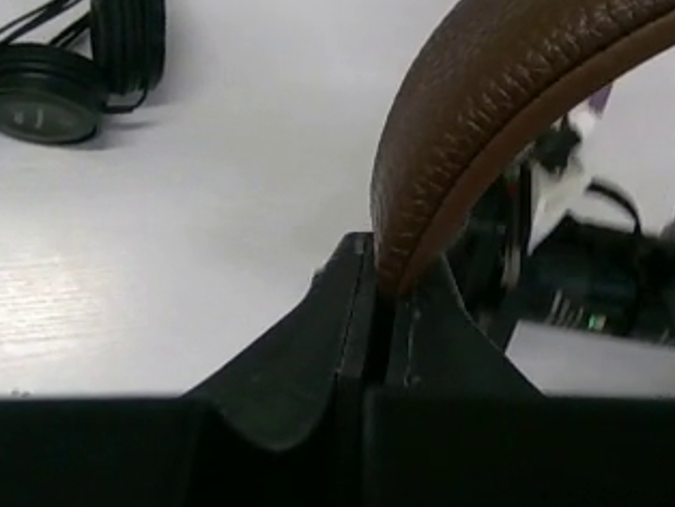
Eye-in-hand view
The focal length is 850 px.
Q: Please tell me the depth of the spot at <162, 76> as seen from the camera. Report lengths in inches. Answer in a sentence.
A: The range from the camera to the spot at <162, 76> is 20.8 in.
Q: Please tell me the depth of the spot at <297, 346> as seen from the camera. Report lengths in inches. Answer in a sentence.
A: The range from the camera to the spot at <297, 346> is 3.8 in.
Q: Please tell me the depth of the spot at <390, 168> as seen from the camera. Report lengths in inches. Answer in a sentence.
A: The range from the camera to the spot at <390, 168> is 4.4 in.
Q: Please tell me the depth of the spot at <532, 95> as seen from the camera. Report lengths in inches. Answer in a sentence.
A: The range from the camera to the spot at <532, 95> is 3.7 in.
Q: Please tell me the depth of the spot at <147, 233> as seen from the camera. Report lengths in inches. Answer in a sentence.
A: The range from the camera to the spot at <147, 233> is 20.2 in.
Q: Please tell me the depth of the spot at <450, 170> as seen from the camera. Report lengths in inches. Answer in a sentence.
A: The range from the camera to the spot at <450, 170> is 4.0 in.
